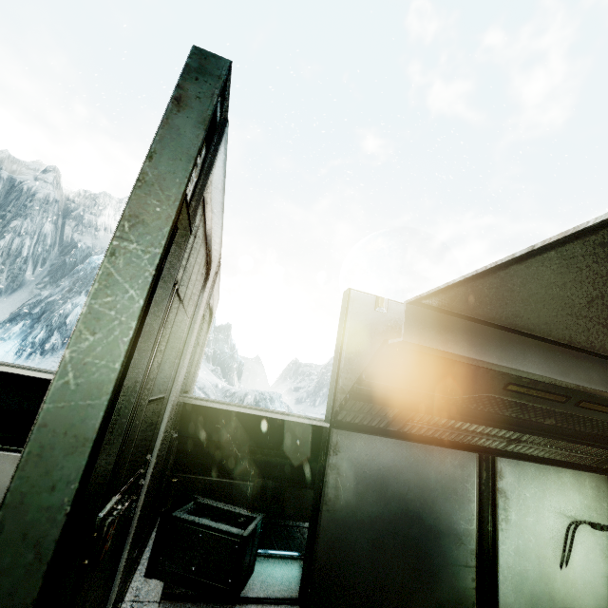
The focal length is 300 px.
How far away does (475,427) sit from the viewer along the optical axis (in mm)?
2750

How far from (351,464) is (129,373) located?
7.44 ft

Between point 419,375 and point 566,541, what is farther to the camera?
point 566,541

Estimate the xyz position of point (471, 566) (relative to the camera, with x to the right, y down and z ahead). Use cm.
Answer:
(152, 238, 275)

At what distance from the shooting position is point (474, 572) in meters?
2.75

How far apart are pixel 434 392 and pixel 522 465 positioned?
1730 mm

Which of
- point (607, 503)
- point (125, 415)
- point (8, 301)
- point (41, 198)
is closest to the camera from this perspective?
point (125, 415)

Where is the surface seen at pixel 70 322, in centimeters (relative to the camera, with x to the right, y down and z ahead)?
(-1941, 154, 2530)

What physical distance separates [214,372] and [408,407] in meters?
39.1

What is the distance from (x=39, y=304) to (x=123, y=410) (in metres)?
34.1

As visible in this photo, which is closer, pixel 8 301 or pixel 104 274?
pixel 104 274

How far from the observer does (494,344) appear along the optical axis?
2123 mm

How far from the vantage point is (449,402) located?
2.64 metres

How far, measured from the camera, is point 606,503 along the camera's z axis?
3.34m

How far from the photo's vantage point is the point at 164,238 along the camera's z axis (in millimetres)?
928

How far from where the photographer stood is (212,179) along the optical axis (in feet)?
4.56

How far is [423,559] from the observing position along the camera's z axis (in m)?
2.65

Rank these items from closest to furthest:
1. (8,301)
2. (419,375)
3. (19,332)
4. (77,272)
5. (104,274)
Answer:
(104,274)
(419,375)
(19,332)
(8,301)
(77,272)

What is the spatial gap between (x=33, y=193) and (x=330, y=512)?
44401 millimetres

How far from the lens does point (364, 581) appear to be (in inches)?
97.7

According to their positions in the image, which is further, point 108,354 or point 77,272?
point 77,272

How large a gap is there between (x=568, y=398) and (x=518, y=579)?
1839 mm

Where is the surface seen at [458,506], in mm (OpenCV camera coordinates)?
(1452, 1908, 2859)
